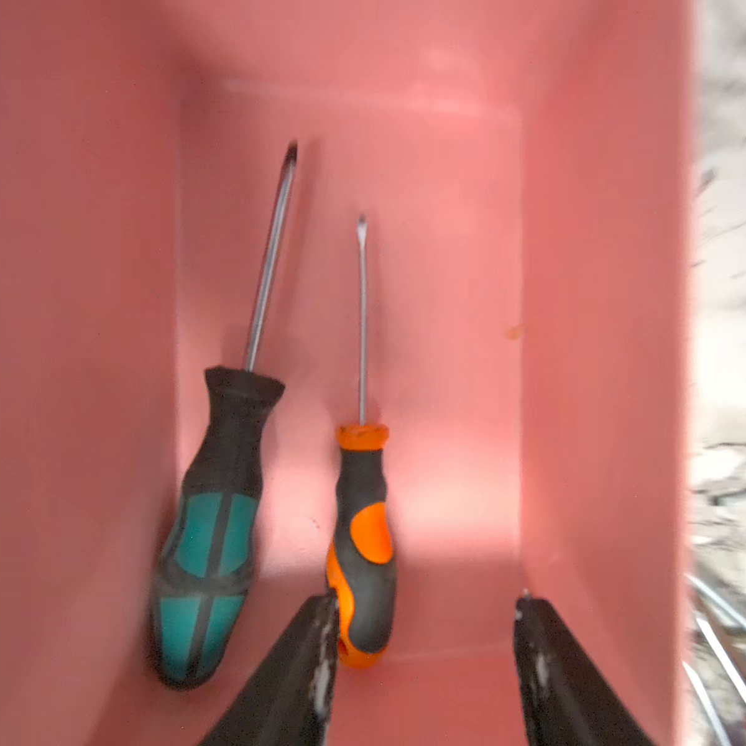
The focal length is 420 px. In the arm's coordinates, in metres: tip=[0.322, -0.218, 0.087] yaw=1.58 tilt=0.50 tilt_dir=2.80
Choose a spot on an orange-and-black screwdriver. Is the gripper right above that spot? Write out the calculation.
Orange-and-black screwdriver: pixel (364, 555)
Going straight down, the gripper lands at: (390, 514)
Gap right in the picture ≈ -0.012 m
Gap up in the picture ≈ -0.006 m
Picture right, in the arm's axes = (cos(yaw), sin(yaw)) = (cos(1.58), sin(1.58)) = (-0.009, 1.000)
Picture up, in the arm's axes = (-sin(yaw), cos(yaw)) = (-1.000, -0.009)
Move = gap right × picture right + gap up × picture up = -0.012 × (-0.009, 1.000) + (-0.006) × (-1.000, -0.009) = (0.006, -0.012) m
Target = tip + move = (0.322, -0.218) + (0.006, -0.012) = (0.328, -0.230) m
Length of the move = √(0.006² + (-0.012)²) = 0.013 m
Lined up (within 0.02 m)? 0.013 < 0.02, so yes
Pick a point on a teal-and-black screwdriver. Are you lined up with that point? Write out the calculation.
Teal-and-black screwdriver: pixel (209, 549)
Going straight down, the gripper lands at: (390, 514)
Gap right in the picture ≈ -0.060 m
Gap up in the picture ≈ 0.001 m
Picture right, in the arm's axes = (cos(yaw), sin(yaw)) = (cos(1.58), sin(1.58)) = (-0.009, 1.000)
Picture up, in the arm's axes = (-sin(yaw), cos(yaw)) = (-1.000, -0.009)
Move = gap right × picture right + gap up × picture up = -0.060 × (-0.009, 1.000) + 0.001 × (-1.000, -0.009) = (0.000, -0.060) m
Target = tip + move = (0.322, -0.218) + (0.000, -0.060) = (0.322, -0.278) m
Length of the move = √(0.000² + (-0.060)²) = 0.060 m
Lined up (within 0.02 m)? 0.060 ≥ 0.02, so no
